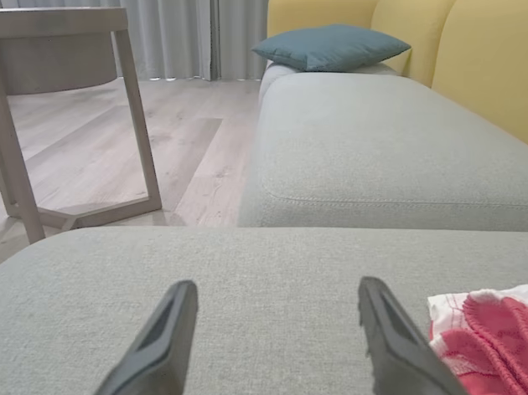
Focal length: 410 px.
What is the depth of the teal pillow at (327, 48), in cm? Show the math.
Actual span: about 64.4 cm
Edge pixels: (253, 48), (409, 48)
Apparent span = 409 - 253 = 156 px
Depth = focal length * actual span / apparent span = 410 * 64.4 / 156 = 169.3 cm
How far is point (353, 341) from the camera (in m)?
0.274
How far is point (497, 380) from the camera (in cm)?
22.4
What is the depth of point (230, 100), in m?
2.729
